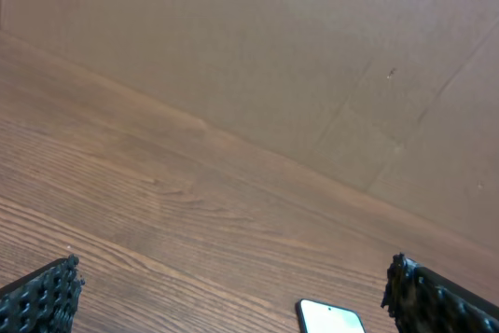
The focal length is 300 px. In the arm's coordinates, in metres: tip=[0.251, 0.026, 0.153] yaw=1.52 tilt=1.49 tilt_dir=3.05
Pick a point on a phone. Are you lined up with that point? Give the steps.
Phone: pixel (327, 320)
Spot straight below the gripper: below the image
Gap right in the image ~ 0.187 m
Gap up in the image ~ 0.121 m
Image right, in the arm's axes = (cos(yaw), sin(yaw)) = (cos(1.52), sin(1.52)) = (0.051, 0.999)
Image up, in the arm's axes = (-sin(yaw), cos(yaw)) = (-0.999, 0.051)
Move = gap right * image right + gap up * image up = 0.187 * (0.051, 0.999) + 0.121 * (-0.999, 0.051) = (-0.111, 0.193) m
Target = tip + move = (0.251, 0.026) + (-0.111, 0.193) = (0.140, 0.219) m
Distance to move = sqrt((-0.111)**2 + 0.193**2) = 0.223 m
Lined up (within 0.02 m)? 0.223 >= 0.02, so no
